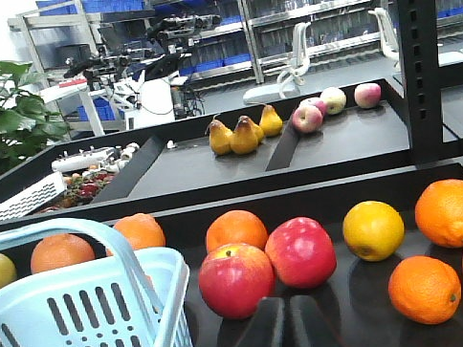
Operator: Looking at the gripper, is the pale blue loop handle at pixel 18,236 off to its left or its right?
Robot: Left.
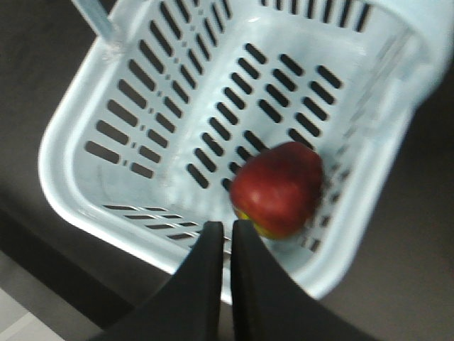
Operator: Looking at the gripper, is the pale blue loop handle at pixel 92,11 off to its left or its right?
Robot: Left.
